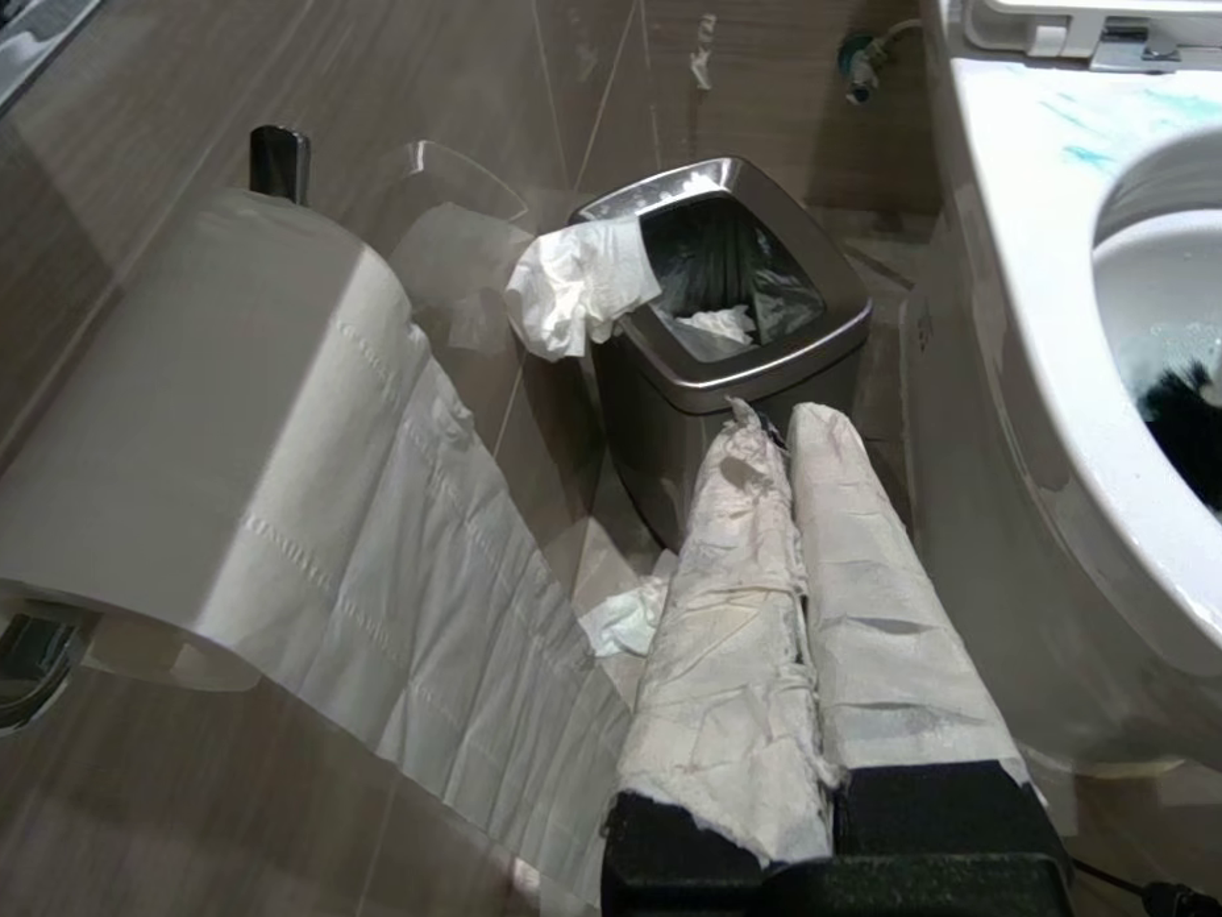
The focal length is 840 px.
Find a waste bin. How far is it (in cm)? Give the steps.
Location: (748, 265)
Endpoints: (600, 402), (818, 226)
Size in the image = √((818 - 600)² + (402 - 226)²) = 280 px
Actual size ≈ 22.2 cm
Depth = focal length × actual size / size in the image = 840 × 22.2 / 280 = 66.6 cm
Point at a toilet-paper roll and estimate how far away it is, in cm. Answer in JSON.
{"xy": [252, 498], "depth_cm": 17.7}
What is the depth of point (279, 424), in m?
0.18
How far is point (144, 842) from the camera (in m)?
0.28
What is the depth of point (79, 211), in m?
0.23
